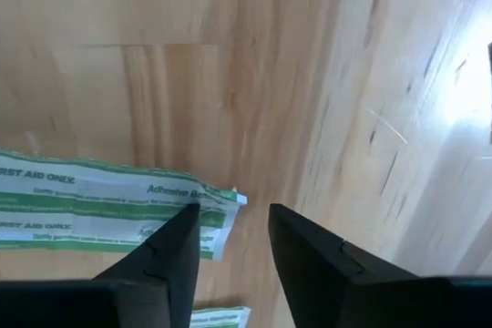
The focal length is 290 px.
[request] I'm aiming for the green strip near x=96, y=206: left or right from here?
[reply] left
[request] From the gripper's perspective, how far above or below its aim is the green strip near x=96, y=206, in meters?
[reply] up 0.007 m
